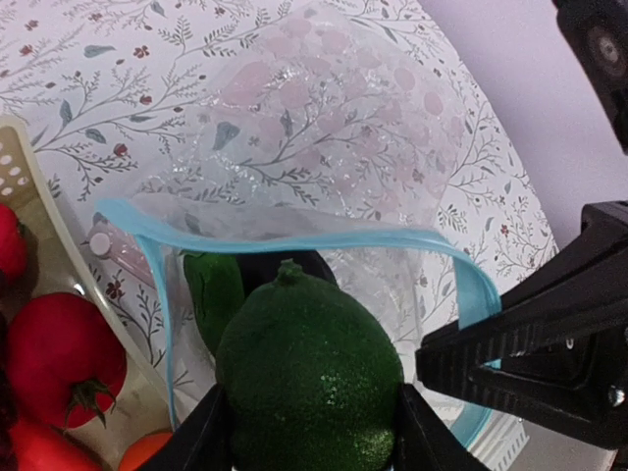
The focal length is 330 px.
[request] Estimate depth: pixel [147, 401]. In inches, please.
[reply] 7.5
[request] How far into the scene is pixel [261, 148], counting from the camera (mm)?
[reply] 284
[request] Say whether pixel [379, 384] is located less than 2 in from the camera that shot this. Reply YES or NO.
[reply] NO
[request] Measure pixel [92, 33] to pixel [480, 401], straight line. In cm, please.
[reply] 40.0
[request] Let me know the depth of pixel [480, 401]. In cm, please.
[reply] 8.6
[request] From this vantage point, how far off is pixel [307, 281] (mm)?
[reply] 96
